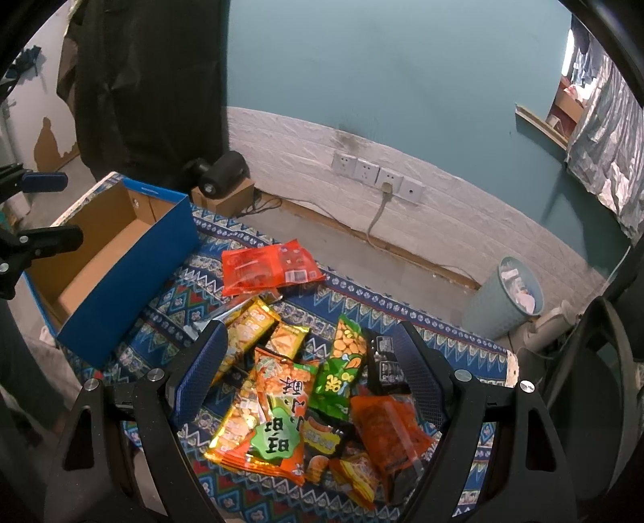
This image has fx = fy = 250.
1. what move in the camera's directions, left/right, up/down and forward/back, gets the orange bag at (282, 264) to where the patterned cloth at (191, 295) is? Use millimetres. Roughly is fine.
left: 142; down: 48; back: 20
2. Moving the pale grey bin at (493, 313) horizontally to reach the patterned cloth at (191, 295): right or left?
left
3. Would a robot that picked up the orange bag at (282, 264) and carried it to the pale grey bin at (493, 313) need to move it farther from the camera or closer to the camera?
farther
